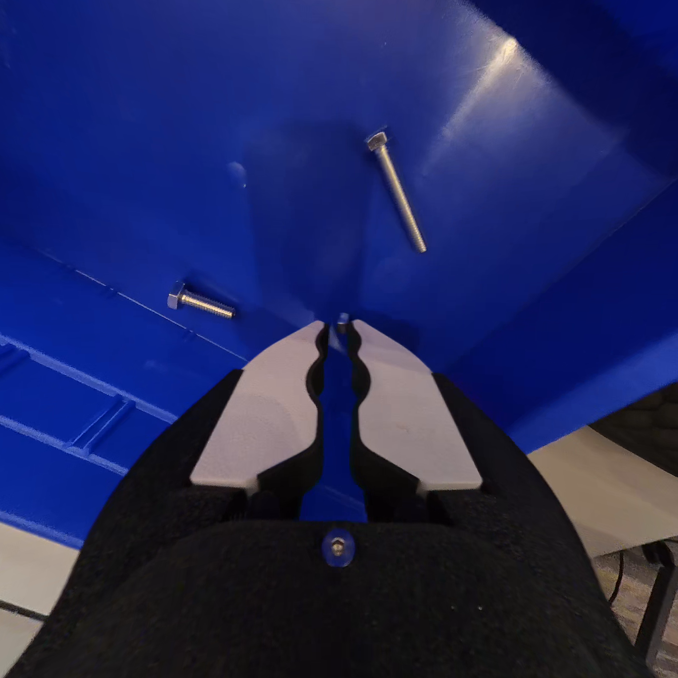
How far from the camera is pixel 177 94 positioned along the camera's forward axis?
0.349 feet

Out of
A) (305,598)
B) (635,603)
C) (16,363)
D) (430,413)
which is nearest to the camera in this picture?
(305,598)

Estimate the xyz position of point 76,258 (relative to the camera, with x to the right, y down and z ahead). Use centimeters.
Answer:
(-13.8, -4.2, 15.6)

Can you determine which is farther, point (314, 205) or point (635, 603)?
point (635, 603)

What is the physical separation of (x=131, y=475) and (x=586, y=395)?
126 millimetres

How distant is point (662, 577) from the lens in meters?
1.259

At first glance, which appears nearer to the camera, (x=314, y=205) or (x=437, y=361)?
(x=314, y=205)

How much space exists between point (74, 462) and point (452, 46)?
191mm

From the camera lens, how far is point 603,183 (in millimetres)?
98

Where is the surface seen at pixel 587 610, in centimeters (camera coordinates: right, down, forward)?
(4.0, 4.3, 4.5)

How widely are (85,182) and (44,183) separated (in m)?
0.022

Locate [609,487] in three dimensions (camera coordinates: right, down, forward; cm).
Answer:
(17.3, 9.5, 18.4)

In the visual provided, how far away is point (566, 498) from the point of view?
197 mm

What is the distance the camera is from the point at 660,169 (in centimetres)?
9.3

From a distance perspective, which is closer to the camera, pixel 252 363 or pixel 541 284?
pixel 252 363

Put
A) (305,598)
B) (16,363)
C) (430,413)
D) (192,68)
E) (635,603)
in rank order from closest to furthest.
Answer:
(305,598) < (430,413) < (192,68) < (16,363) < (635,603)

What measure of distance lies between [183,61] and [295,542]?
0.476 feet

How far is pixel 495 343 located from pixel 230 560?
0.126 meters

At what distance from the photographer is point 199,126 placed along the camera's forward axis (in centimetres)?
11.1

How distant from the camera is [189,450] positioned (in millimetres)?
69

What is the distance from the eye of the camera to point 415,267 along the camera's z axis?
12.6 centimetres

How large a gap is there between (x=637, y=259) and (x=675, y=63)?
5.0 cm

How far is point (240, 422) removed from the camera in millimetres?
77
